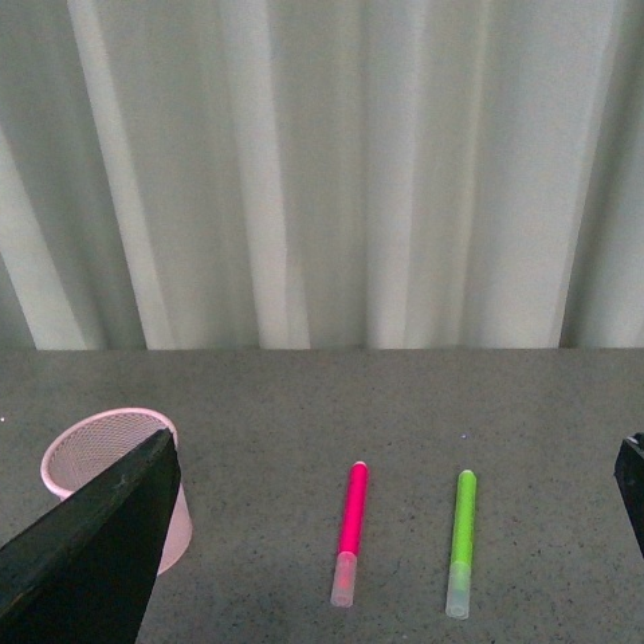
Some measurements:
Q: If the robot clears objects from right to left in the image, which does it pick first, the pink pen seen at x=354, y=503 or the green pen seen at x=466, y=502?
A: the green pen
Q: Which way must the camera pan, right or left, for the green pen seen at x=466, y=502 to arrive at the middle of the frame?
A: right
